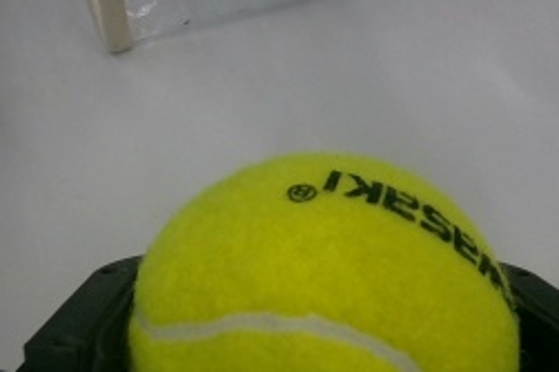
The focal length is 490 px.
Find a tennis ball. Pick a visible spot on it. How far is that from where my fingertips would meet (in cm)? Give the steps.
Where the fingertips would meet: at (306, 288), depth ≈ 11.2 cm
Tennis ball: at (324, 333), depth ≈ 6.0 cm
Ahead = object depth - fingertip depth = 6.0 - 11.2 = -5.2 cm
Right of the fingertips ≈ -0.2 cm
Down from the fingertips ≈ 0.3 cm
Total distance = √(ahead² + right² + down²) = √((-5.2)² + (-0.2)² + 0.3²) = 5.2 cm
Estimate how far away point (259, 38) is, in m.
0.21
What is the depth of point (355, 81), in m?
0.20
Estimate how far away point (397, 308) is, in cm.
6.1
